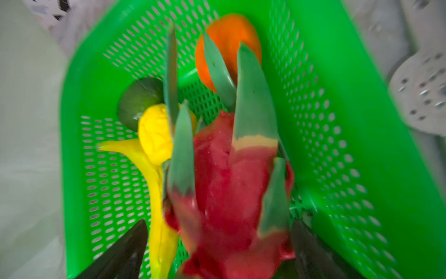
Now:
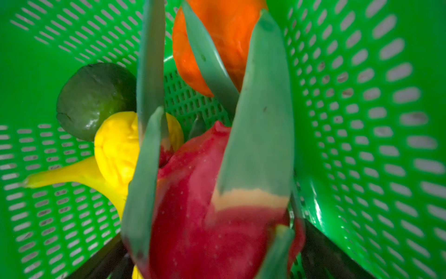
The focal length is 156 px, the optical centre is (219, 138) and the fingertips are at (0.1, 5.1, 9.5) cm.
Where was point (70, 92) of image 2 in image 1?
[127, 95]
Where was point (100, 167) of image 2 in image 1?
[141, 139]
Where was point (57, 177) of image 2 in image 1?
[114, 146]
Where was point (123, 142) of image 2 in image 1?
[157, 119]
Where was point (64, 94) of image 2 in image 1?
[124, 96]
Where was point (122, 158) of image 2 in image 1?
[155, 130]
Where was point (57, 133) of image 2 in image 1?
[114, 125]
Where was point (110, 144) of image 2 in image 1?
[149, 122]
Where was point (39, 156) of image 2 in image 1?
[104, 138]
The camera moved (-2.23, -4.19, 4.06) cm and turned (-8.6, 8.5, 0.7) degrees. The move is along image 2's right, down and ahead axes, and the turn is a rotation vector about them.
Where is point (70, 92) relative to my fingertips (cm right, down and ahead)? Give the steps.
Match in image 1: (127, 95)
Lens distortion: small
Without the rotation = (127, 95) rotated by (8.6, -8.5, -0.7) degrees = (85, 63)
Parallax in y = 63 − 92 = -29 px
Pixels from centre = 63 − 138 = -75 px
Depth = (focal length × move down − pixels from centre × move ahead) ÷ parallax = (156 × (-4.19) − (-75) × 4.06) ÷ (-29) = (-653.64 − (-304.5)) ÷ (-29) = -349.14 ÷ (-29) = 12.0 cm
Right of the camera ≈ -11.5 cm
Down from the camera ≈ -3.3 cm
From the fingertips = (right, down, depth) − fingertips = (-11.5, -3.3, 12.0) − (0.1, 5.1, 9.5) = (-11.6, -8.4, 2.5) cm
Between the fingers? no
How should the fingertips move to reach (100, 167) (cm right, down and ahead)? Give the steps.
Match in image 1: (141, 139)
Lens distortion: small
Without the rotation = (141, 139) rotated by (8.6, -8.5, -0.7) degrees = (108, 116)
Parallax in y = 116 − 167 = -51 px
Pixels from centre = 116 − 138 = -22 px
Depth = (focal length × move down − pixels from centre × move ahead) ÷ parallax = (156 × (-4.19) − (-22) × 4.06) ÷ (-51) = (-653.64 − (-89.32)) ÷ (-51) = -564.32 ÷ (-51) = 11.1 cm
Right of the camera ≈ -8.5 cm
Down from the camera ≈ 1.9 cm
From the fingertips = (right, down, depth) − fingertips = (-8.5, 1.9, 11.1) − (0.1, 5.1, 9.5) = (-8.6, -3.2, 1.6) cm
Between the fingers? no
